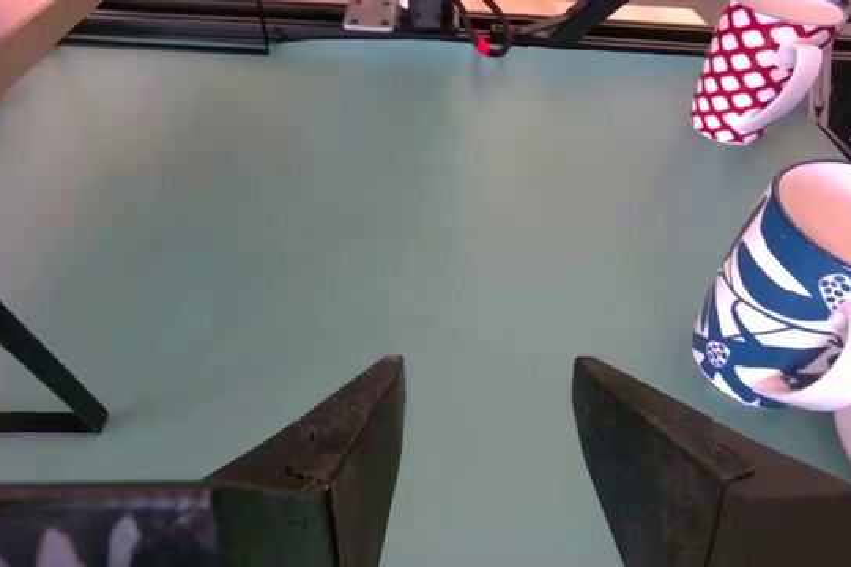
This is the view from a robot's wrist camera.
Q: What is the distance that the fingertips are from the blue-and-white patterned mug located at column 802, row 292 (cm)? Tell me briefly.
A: Around 16.9 centimeters, I'd say.
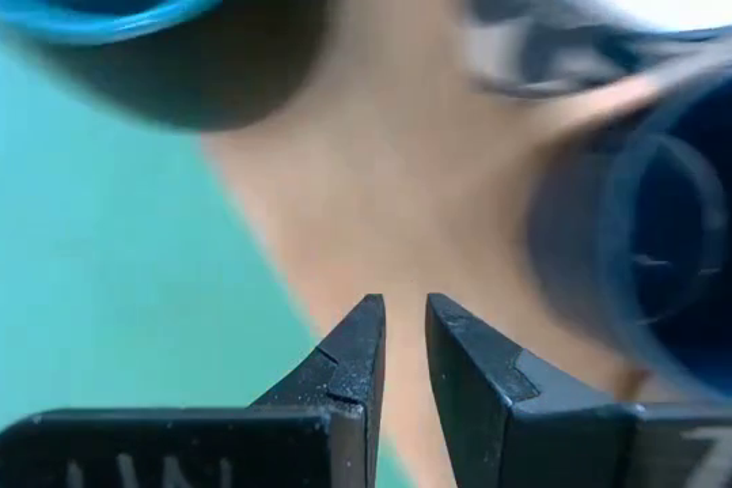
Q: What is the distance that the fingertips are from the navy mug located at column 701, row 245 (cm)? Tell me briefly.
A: Around 18.8 centimeters, I'd say.
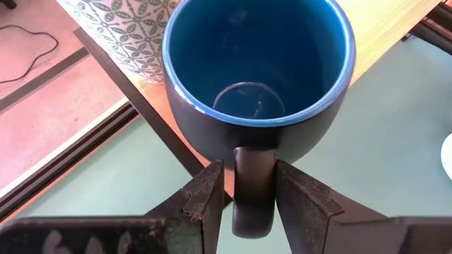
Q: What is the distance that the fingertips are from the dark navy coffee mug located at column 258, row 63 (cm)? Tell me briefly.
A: Around 7.3 centimeters, I'd say.
